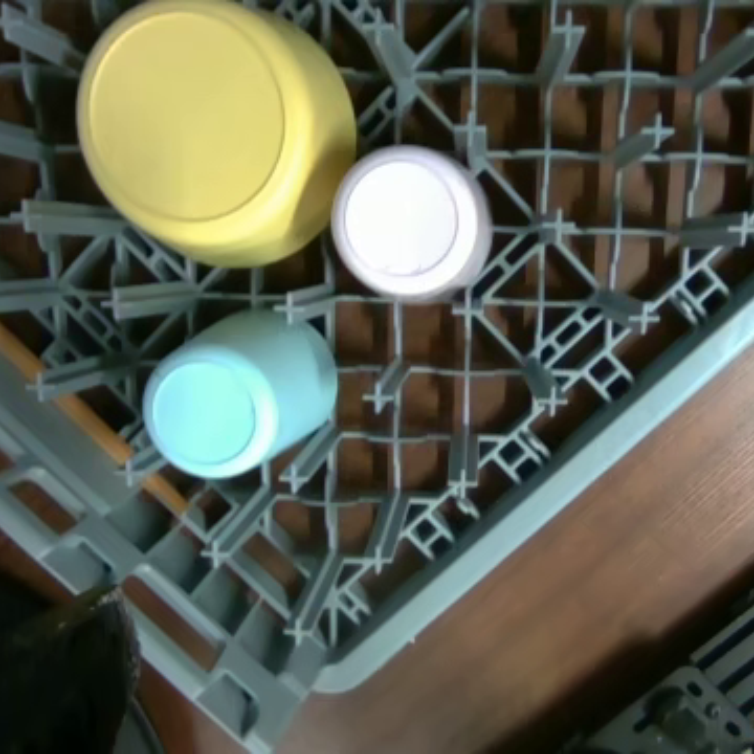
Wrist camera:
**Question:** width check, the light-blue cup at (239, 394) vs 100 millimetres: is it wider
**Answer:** No

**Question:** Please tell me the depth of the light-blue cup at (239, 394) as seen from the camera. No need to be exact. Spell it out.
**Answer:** Two hundred seventy-eight millimetres

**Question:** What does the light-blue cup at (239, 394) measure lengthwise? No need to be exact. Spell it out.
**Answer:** Ninety-five millimetres

